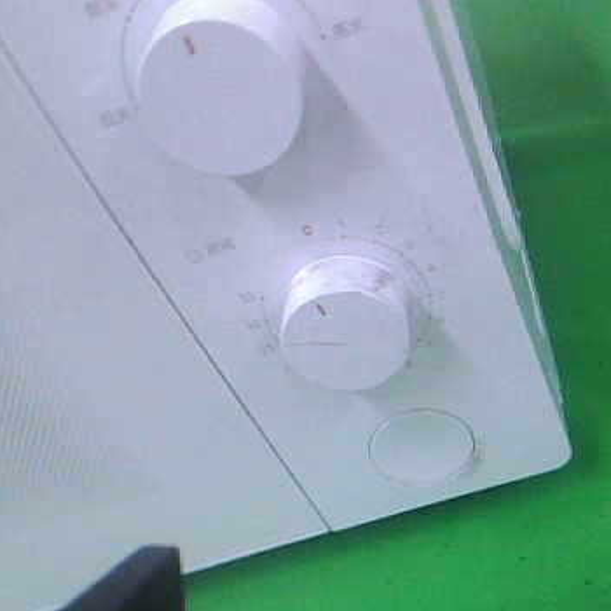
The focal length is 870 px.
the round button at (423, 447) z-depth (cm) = 28.9
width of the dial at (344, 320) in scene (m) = 0.034
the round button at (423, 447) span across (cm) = 3.4
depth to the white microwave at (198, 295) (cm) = 24.9
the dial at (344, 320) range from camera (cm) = 23.6
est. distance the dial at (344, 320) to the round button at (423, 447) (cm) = 6.9
